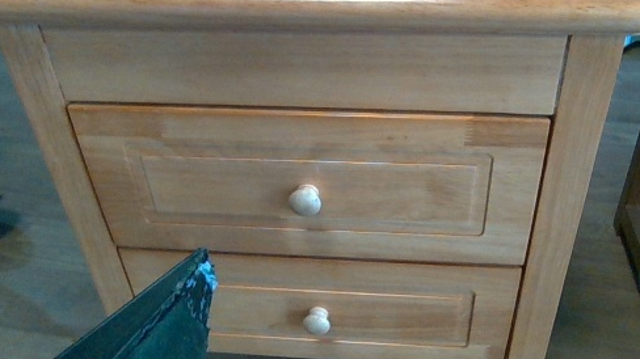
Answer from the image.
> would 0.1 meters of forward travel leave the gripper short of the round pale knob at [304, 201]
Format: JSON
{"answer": true}
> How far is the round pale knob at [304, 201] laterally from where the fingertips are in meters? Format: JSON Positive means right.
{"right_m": -0.063}
